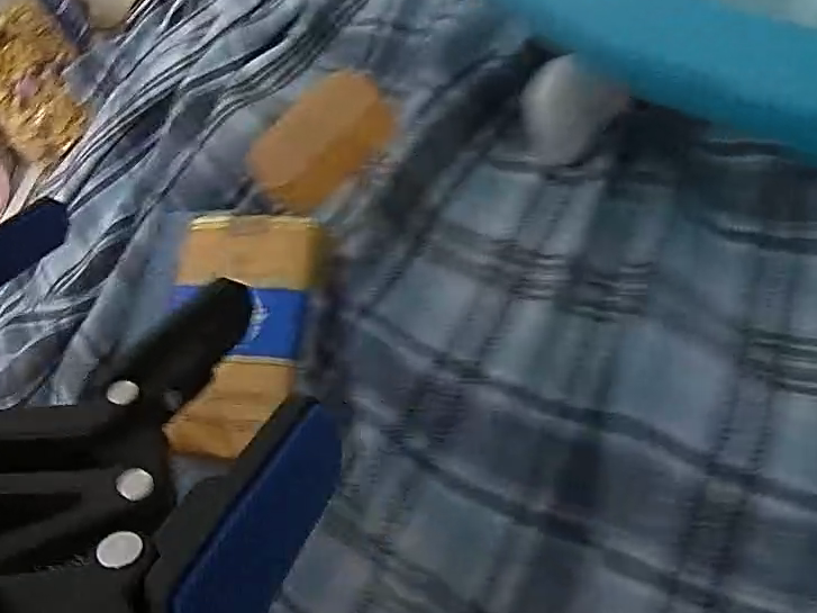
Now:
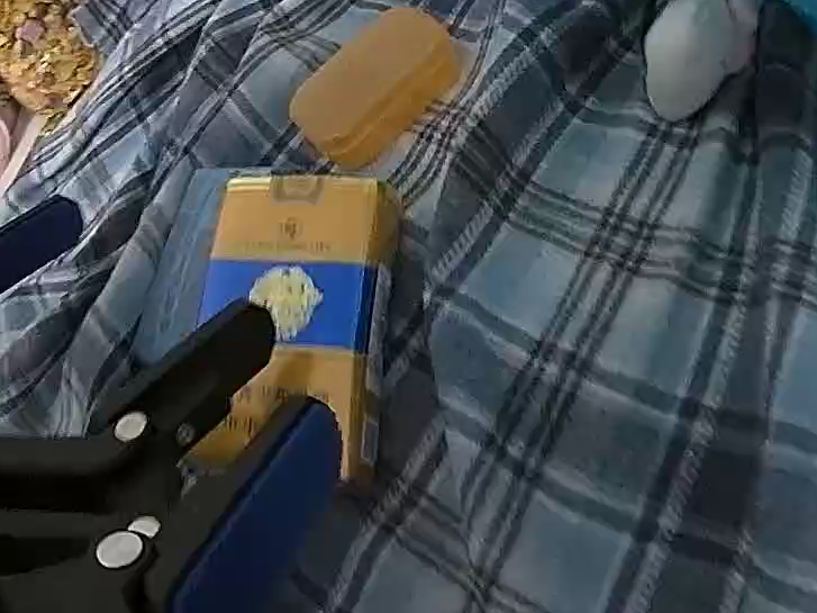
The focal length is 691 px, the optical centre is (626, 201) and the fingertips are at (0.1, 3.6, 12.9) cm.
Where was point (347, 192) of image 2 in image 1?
[289, 230]
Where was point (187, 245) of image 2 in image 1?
[159, 276]
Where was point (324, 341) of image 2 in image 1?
[267, 352]
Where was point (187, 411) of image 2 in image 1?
[173, 379]
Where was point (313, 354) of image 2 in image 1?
[258, 362]
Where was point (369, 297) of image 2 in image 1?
[303, 317]
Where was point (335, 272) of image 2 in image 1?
[277, 296]
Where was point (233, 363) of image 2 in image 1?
[215, 336]
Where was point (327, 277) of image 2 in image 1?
[271, 300]
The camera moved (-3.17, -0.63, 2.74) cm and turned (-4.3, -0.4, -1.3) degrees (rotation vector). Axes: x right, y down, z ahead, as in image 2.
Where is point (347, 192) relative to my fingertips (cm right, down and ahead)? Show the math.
In image 1: (289, 230)
Lens distortion: too large to triangulate
Depth ~ 17.0 cm
Right of the camera ~ -7.3 cm
Down from the camera ~ -0.2 cm
From the fingertips = (right, down, depth) - fingertips = (-7.3, -0.2, 17.0) - (0.1, 3.6, 12.9) = (-7.4, -3.8, 4.1) cm
Would the fingertips close on that exact spot? no
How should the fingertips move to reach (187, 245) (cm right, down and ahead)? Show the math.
In image 1: (159, 276)
Lens distortion: too large to triangulate
Depth ~ 19.2 cm
Right of the camera ~ -14.3 cm
Down from the camera ~ 1.4 cm
From the fingertips = (right, down, depth) - fingertips = (-14.3, 1.4, 19.2) - (0.1, 3.6, 12.9) = (-14.4, -2.2, 6.3) cm
Would the fingertips close on that exact spot? no
